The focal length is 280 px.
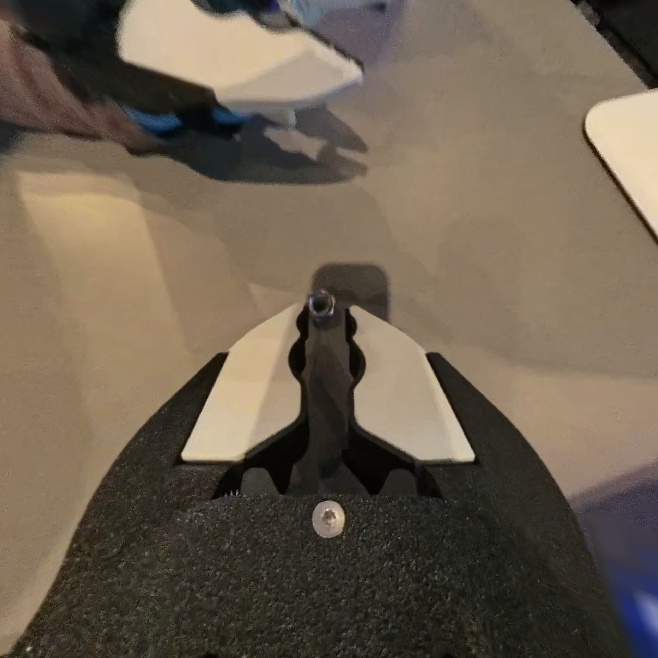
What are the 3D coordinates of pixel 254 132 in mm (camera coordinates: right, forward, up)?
(-56, 205, 146)

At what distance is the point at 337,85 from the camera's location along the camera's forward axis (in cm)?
10.3

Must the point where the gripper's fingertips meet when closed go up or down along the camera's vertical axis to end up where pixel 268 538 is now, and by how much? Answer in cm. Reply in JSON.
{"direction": "down", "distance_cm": 4.5}

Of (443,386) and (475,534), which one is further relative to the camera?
(443,386)

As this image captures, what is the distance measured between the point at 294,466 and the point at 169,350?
3.84 inches

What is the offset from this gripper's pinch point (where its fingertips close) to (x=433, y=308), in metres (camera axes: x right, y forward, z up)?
(0.066, 0.030, 0.003)

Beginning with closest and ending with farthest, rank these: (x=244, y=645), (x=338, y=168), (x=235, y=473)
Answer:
(x=244, y=645) < (x=235, y=473) < (x=338, y=168)

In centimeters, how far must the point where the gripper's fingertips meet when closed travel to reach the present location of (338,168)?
12.0

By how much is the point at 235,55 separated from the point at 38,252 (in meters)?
0.174

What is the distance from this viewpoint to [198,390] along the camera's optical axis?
0.079 m

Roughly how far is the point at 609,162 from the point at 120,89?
305mm

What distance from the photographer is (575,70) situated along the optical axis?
231mm

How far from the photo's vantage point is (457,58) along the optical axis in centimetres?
23.1

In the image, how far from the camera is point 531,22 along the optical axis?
246 mm

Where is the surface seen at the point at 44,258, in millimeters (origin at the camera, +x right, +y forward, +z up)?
(-178, 173, 44)

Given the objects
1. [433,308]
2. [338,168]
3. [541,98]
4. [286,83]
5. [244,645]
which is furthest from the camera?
[541,98]

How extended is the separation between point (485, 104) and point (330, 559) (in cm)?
30.3

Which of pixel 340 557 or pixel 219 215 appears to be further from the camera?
pixel 219 215

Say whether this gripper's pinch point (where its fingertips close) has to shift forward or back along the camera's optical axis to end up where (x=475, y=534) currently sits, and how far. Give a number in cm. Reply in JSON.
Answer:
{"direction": "back", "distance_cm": 9.6}

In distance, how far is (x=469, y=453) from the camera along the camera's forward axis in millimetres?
63

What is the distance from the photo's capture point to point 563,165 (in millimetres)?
206

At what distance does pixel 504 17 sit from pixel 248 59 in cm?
29.8

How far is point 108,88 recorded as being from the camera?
11.3cm

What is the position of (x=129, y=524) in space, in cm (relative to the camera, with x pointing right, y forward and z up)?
(-3.7, 5.1, -3.6)

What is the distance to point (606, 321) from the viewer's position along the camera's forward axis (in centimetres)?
17.4

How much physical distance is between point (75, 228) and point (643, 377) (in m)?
0.366

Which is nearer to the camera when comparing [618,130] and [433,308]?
[433,308]
